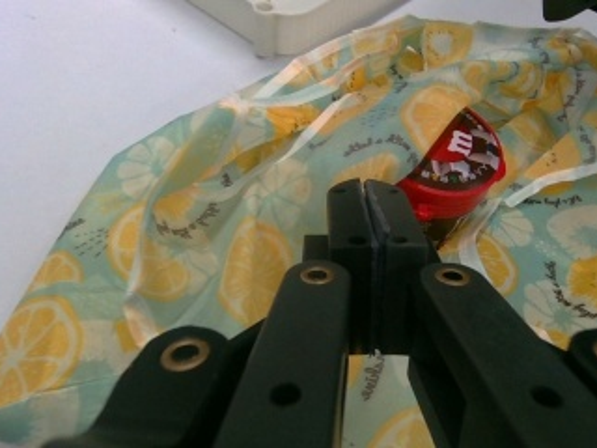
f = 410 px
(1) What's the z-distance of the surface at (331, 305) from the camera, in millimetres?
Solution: 70 mm.
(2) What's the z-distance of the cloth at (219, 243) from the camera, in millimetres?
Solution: 184 mm.
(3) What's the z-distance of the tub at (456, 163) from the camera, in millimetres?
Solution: 171 mm.
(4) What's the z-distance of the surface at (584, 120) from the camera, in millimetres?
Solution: 245 mm.
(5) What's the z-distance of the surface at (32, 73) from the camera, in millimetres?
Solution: 288 mm.
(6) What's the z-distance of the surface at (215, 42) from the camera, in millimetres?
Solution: 326 mm.
